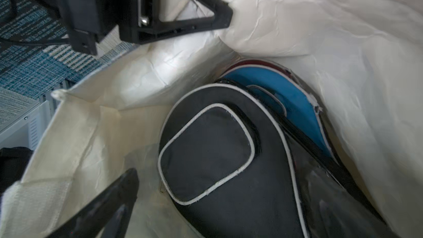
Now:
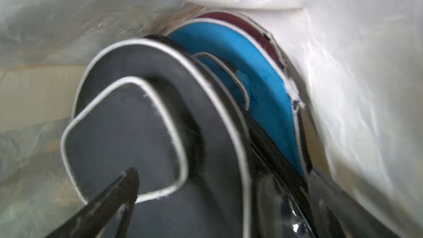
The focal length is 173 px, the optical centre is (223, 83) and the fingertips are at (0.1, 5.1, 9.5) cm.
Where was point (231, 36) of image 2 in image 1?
[267, 73]
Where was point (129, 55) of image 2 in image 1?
[206, 93]
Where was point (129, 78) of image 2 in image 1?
[214, 104]
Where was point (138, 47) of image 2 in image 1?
[213, 87]
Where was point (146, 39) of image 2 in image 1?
[217, 83]
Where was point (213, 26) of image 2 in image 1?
[254, 68]
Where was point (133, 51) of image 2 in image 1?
[209, 90]
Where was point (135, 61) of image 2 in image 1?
[210, 95]
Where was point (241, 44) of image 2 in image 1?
[275, 77]
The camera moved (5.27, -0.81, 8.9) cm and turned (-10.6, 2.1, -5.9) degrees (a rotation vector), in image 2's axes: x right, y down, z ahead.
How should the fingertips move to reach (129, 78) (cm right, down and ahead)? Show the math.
In image 1: (214, 104)
Lens distortion: small
Corrected for the turn = (214, 104) rotated by (10.6, -2.1, 5.9) degrees = (207, 71)
Disparity in x = 207 - 129 = 78 px
Pixels from centre = 207 - 223 = -16 px
Depth = (focal length · move right - pixels from centre · move ahead) / disparity = (173 · 5.27 - (-16) · 8.9) / 78 = (911.71 - (-142.4)) / 78 = 1054.11 / 78 = 13.5 cm
Right of the camera = (x - centre x) · depth / focal length = (129 - 223) · 13.5 / 173 = -7.3 cm
Down from the camera = (y - centre y) · depth / focal length = (78 - 83) · 13.5 / 173 = -0.4 cm
From the fingertips = (right, down, depth) - fingertips = (-7.3, -0.4, 13.5) - (0.1, 5.1, 9.5) = (-7.4, -5.5, 4.0) cm
Between the fingers? no
